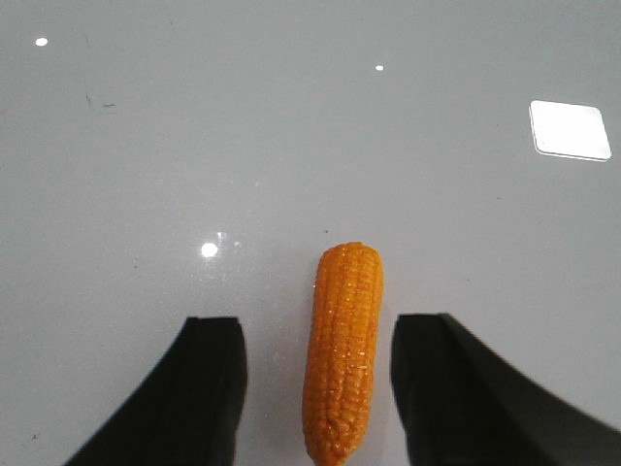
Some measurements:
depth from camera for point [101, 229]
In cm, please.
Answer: 36.0
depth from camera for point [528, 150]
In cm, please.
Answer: 42.3
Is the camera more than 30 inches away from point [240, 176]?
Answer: no
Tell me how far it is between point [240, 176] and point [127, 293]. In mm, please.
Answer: 128
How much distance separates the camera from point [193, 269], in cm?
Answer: 34.4
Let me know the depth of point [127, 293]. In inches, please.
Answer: 13.0
